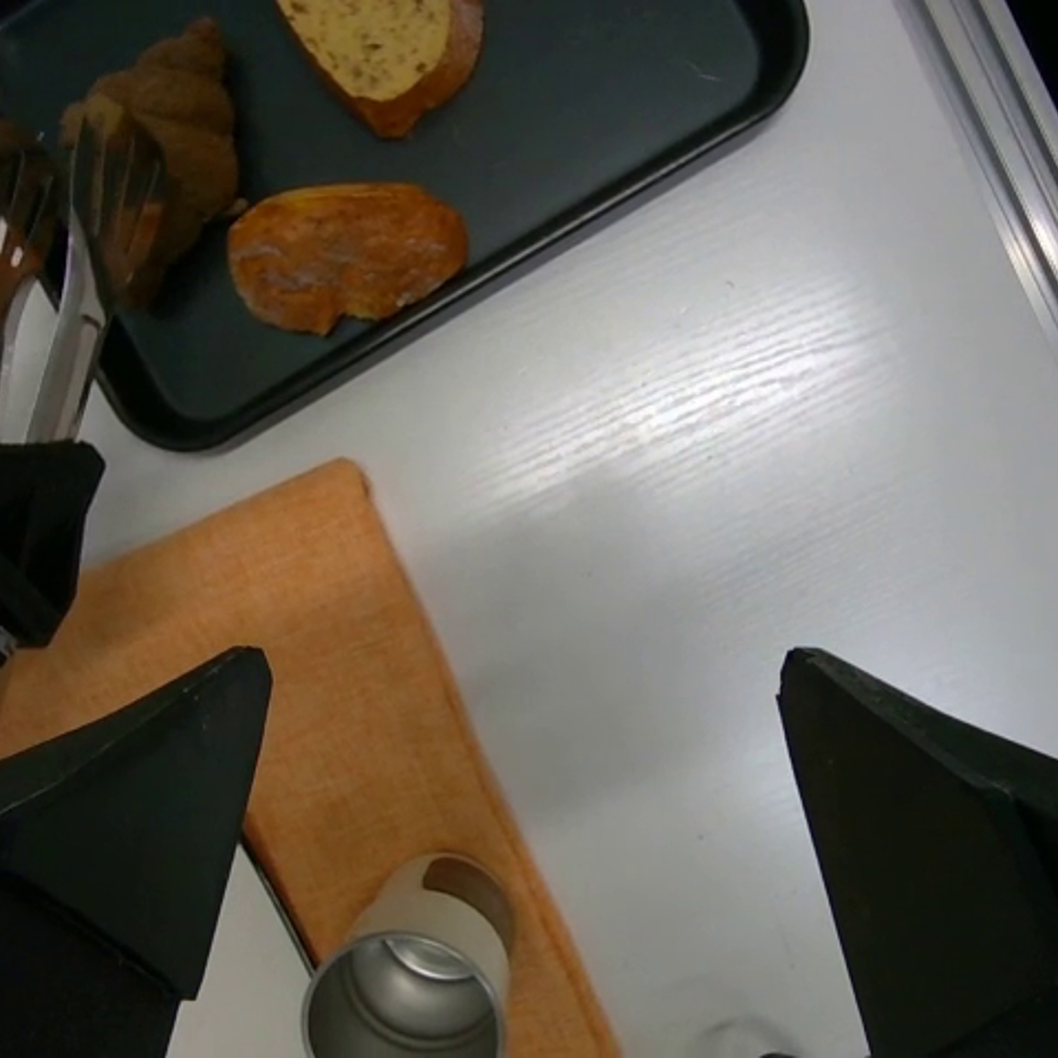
Q: Before I do anything, I need to know how wide the bread @ (316, 254) is. [cm] Round it.
A: 6 centimetres
Q: how long is the bread @ (316, 254)
[cm] Round it.
A: 10 centimetres
Q: How far is the tray @ (596, 98) away from the bread @ (316, 254) in cm? Round it.
A: 14 centimetres
Q: Please tell me the depth of the bread @ (316, 254) as seen from the camera. [cm] Round it.
A: 37 centimetres
